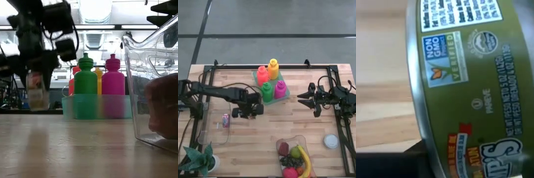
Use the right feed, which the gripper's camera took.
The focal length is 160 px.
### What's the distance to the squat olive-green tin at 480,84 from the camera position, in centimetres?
Depth: 5.4 cm.

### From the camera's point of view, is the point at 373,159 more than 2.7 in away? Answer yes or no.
No.

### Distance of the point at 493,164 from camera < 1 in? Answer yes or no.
No.

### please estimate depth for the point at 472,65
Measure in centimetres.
About 5.5 cm.

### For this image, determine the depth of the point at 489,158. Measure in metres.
Looks like 0.058 m.

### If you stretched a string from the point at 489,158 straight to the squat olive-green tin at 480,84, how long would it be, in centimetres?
The distance is about 2.8 cm.

